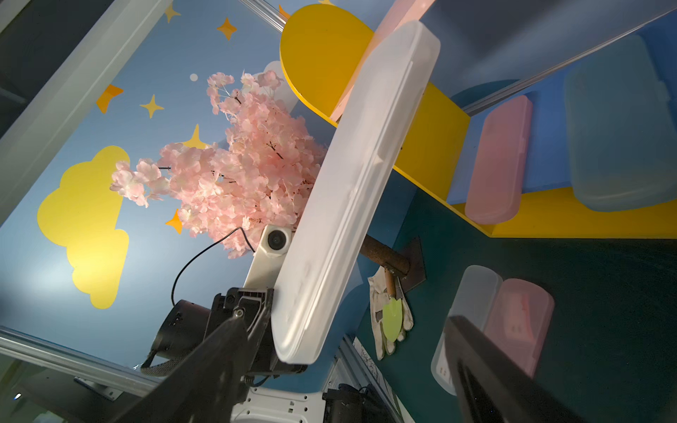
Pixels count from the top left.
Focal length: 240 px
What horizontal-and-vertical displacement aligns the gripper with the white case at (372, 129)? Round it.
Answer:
The alignment correction needed for the white case at (372, 129) in the end effector's frame is 2 centimetres right and 6 centimetres up.
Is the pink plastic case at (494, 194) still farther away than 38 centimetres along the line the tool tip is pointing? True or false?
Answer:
false
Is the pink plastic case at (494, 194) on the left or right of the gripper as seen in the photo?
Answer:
To grasp the pink plastic case at (494, 194), the jaws have to slide right.
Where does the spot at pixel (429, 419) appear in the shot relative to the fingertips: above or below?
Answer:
The spot at pixel (429, 419) appears below the fingertips in the shot.
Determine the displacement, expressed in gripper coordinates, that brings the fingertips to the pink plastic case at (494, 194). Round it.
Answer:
In the end effector's frame, the offset from the fingertips to the pink plastic case at (494, 194) is 23 centimetres right, 6 centimetres down and 25 centimetres forward.
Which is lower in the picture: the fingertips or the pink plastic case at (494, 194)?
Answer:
The fingertips are lower in the picture.
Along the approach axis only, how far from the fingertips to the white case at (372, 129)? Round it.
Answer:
Counting only the direction the gripper points, the white case at (372, 129) is ahead of the jaw tips by 8 centimetres.
